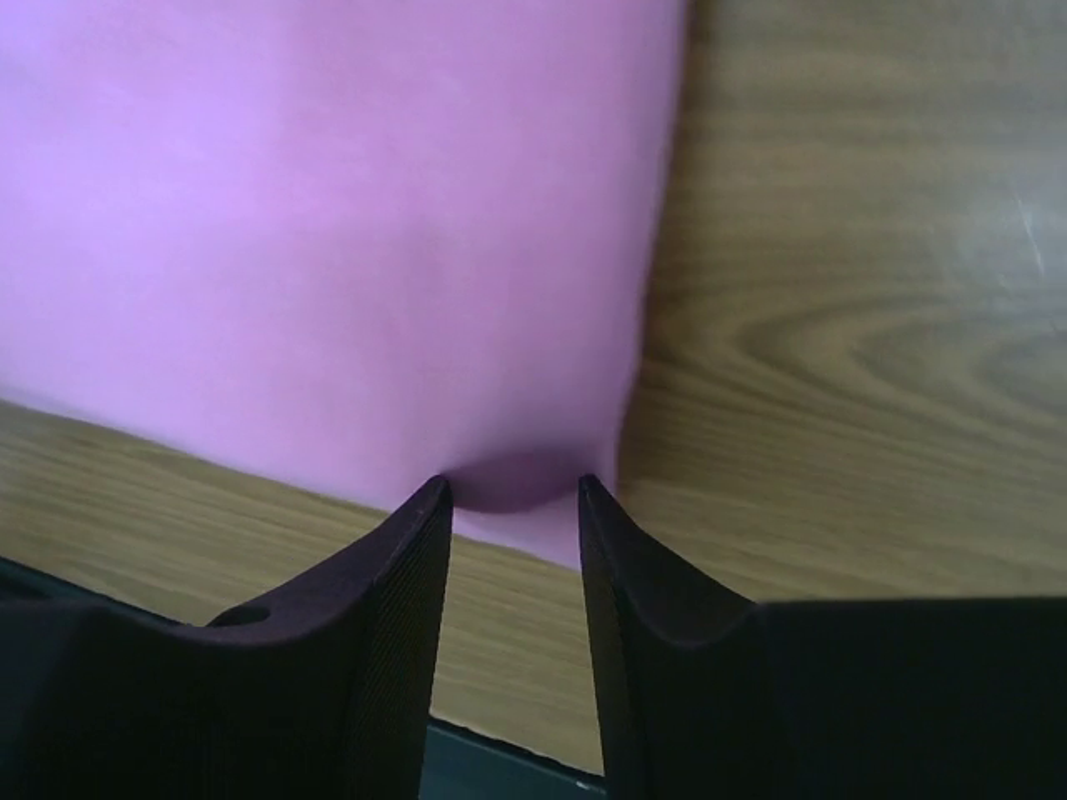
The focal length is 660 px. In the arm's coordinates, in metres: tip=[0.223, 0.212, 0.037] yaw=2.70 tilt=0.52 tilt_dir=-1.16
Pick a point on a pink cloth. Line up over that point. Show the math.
Pink cloth: pixel (334, 217)
Going straight down, the gripper lands at: (517, 481)
Error right in the image ≈ -0.039 m
Error up in the image ≈ 0.058 m
Image right, in the arm's axes = (cos(yaw), sin(yaw)) = (cos(2.70), sin(2.70)) = (-0.904, 0.427)
Image up, in the arm's axes = (-sin(yaw), cos(yaw)) = (-0.427, -0.904)
Move = error right × image right + error up × image up = -0.039 × (-0.904, 0.427) + 0.058 × (-0.427, -0.904) = (0.010, -0.069) m
New position = tip + move = (0.223, 0.212) + (0.010, -0.069) = (0.233, 0.143) m
Distance to move = √(0.010² + (-0.069)²) = 0.070 m
Already lined up (within 0.02 m)? 0.070 ≥ 0.02, so no
